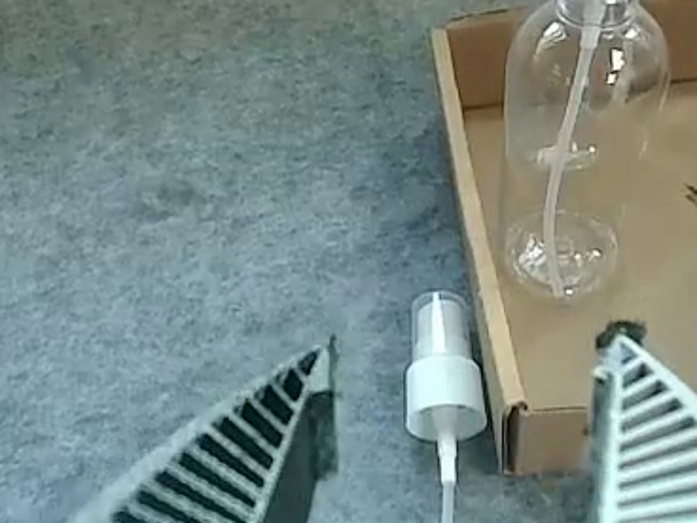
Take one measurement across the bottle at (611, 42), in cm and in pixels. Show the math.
Real size ≈ 3.7 cm
Endpoints: (515, 37), (665, 46)
Apparent size = sqrt((665 - 515)^2 + (46 - 37)^2) = 150 px
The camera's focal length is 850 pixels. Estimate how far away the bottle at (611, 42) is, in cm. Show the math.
Distance = focal length * real size / apparent size = 850 * 3.7 / 150 = 21.0 cm
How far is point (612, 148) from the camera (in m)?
0.23
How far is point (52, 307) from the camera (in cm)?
29.6
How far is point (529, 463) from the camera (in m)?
0.23
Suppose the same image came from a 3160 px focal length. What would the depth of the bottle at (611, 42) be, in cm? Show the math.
Distance = focal length * real size / apparent size = 3160 * 3.7 / 150 = 77.9 cm
